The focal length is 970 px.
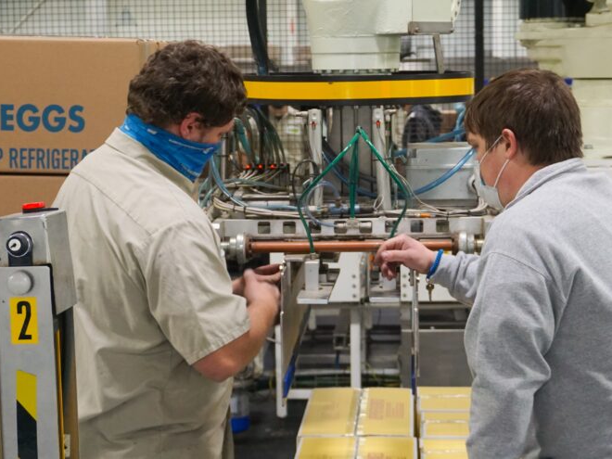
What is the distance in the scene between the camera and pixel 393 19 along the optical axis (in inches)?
104

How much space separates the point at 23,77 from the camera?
2790 mm

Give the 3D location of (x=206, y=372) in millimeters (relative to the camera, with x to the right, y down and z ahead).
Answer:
(-190, 273, 1870)

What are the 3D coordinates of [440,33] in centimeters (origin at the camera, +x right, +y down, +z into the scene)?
(38, -55, 271)

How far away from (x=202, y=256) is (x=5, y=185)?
46.6 inches

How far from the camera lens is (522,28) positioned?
3.45 meters

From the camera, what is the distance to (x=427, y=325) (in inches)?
191

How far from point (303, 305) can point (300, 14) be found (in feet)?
12.4

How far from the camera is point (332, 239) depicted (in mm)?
2533

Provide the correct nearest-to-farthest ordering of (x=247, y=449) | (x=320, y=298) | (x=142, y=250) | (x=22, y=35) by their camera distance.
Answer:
1. (x=142, y=250)
2. (x=320, y=298)
3. (x=22, y=35)
4. (x=247, y=449)

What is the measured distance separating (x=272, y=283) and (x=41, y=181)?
0.89 meters

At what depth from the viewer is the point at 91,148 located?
9.26ft

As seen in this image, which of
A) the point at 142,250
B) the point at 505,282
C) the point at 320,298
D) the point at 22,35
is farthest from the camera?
the point at 22,35

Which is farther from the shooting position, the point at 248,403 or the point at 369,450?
the point at 248,403

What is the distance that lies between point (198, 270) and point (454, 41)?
211 inches

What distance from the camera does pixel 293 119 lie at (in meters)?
3.40

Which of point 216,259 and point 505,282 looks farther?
point 216,259

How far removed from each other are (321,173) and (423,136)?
3211mm

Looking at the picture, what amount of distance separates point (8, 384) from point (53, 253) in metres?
0.18

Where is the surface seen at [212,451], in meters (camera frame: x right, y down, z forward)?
(-0.20, 0.47, 2.09)

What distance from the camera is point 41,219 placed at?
128cm

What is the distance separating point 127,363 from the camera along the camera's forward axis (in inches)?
75.6

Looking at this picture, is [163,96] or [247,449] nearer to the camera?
[163,96]
